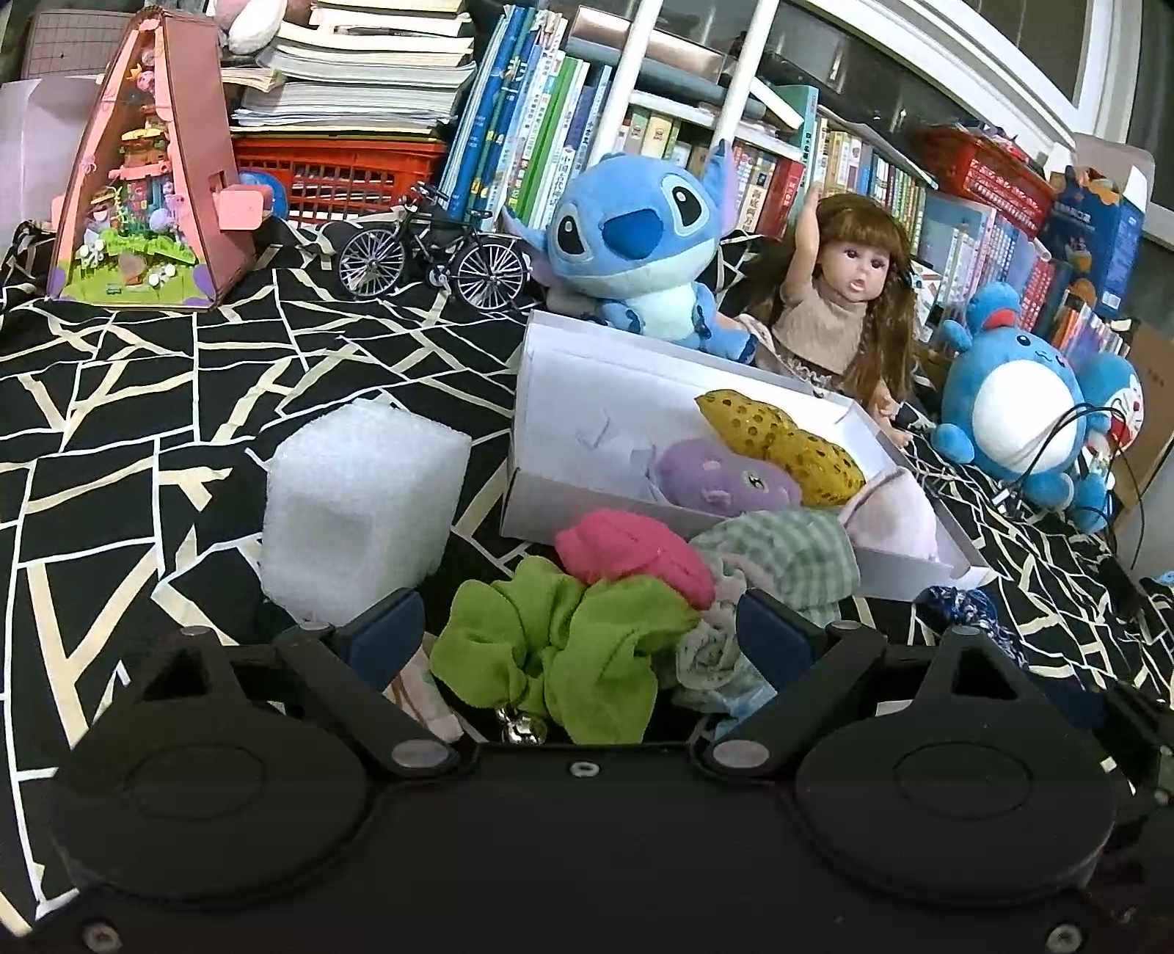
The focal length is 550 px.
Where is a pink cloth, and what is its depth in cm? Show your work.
Position in the image: (609, 544)
Opposite edges: (555, 537), (708, 571)
Size in pixels = √((708 - 555)² + (571 - 537)²) = 157 px
Actual size ≈ 4.8 cm
Distance from the camera = focal length · actual size / size in pixels = 550 · 4.8 / 157 = 16.8 cm
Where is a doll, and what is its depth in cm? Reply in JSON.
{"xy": [837, 316], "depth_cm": 49.4}
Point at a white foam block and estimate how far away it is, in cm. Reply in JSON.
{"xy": [365, 488], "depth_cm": 14.8}
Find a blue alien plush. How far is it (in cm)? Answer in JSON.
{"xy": [633, 230], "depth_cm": 39.8}
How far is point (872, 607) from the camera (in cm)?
26.7
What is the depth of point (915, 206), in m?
0.578
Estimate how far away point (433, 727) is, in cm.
14.3
